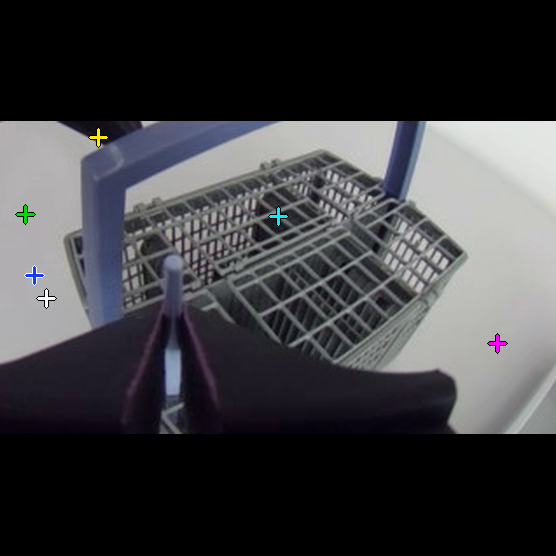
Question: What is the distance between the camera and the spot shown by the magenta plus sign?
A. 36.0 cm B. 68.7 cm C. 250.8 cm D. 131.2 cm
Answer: A.

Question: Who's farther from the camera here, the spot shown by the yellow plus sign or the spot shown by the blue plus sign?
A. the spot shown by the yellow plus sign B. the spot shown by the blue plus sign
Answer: B.

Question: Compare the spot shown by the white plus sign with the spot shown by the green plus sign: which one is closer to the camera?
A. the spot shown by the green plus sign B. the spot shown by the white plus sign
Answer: B.

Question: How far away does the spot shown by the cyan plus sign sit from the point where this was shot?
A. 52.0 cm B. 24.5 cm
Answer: B.

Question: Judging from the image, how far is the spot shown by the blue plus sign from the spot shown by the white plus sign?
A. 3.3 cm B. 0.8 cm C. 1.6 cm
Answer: A.

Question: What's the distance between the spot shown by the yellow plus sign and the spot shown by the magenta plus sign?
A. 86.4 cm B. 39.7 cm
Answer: B.

